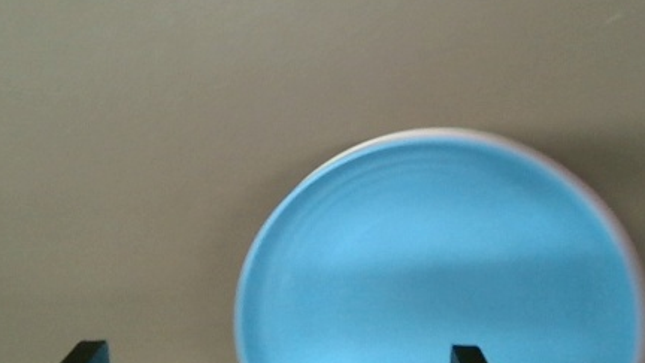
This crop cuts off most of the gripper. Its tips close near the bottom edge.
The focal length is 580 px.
The left-right offset of the blue plate near (430, 239) with respect to the end effector is 3 inches right.
Moving straight along its axis, the tool tip reaches the level of the blue plate near (430, 239) after 6 inches.
